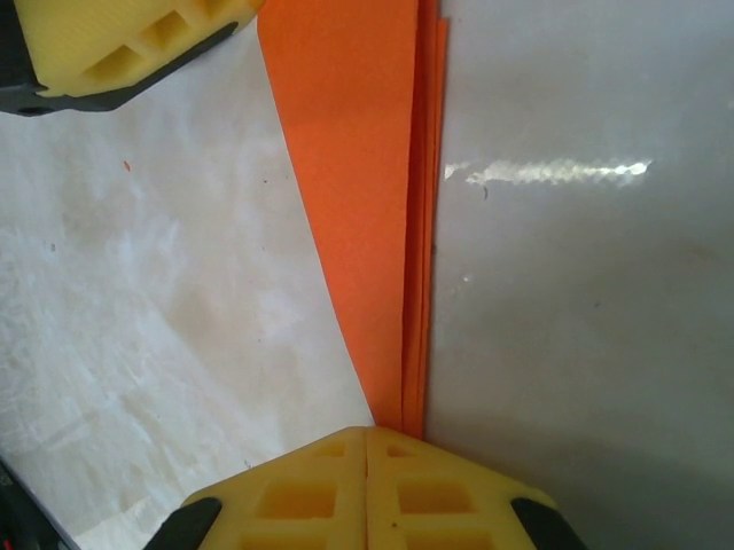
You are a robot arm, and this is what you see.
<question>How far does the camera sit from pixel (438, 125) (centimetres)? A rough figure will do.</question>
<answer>7cm</answer>
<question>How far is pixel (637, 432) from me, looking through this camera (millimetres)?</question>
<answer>62mm</answer>
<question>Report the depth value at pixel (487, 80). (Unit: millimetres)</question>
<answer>67mm</answer>
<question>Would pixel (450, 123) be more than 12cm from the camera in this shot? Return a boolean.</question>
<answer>false</answer>
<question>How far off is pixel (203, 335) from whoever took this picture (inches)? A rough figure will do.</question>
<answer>5in</answer>
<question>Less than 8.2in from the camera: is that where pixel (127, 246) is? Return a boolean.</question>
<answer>true</answer>
